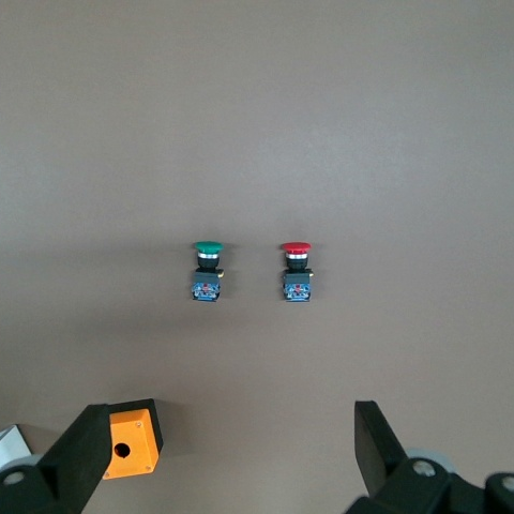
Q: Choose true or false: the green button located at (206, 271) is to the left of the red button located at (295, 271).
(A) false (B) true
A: B
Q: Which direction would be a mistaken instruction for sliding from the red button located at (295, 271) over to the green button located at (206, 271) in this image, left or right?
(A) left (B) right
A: B
